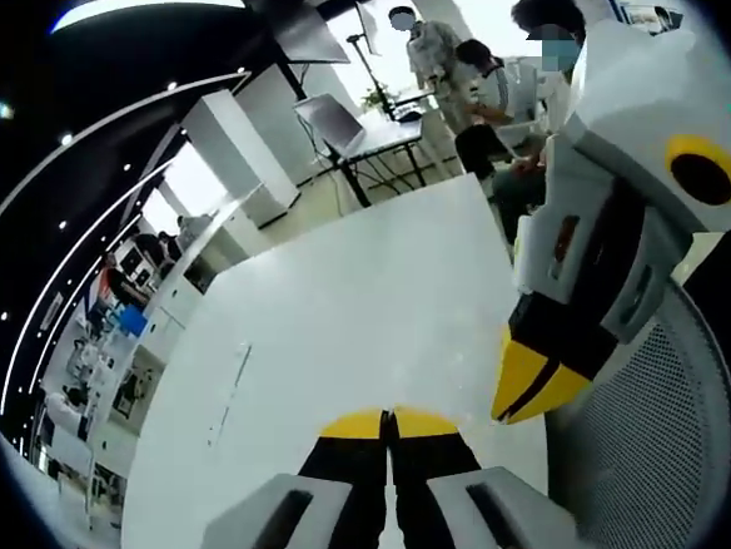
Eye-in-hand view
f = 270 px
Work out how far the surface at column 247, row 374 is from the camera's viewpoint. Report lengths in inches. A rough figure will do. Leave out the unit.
21

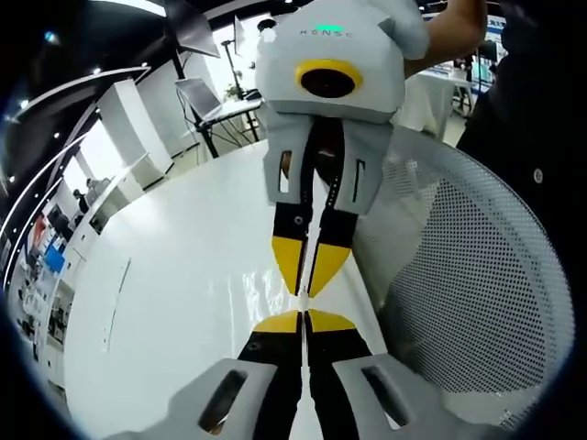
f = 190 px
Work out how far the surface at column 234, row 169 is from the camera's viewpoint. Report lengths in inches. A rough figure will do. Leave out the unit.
23

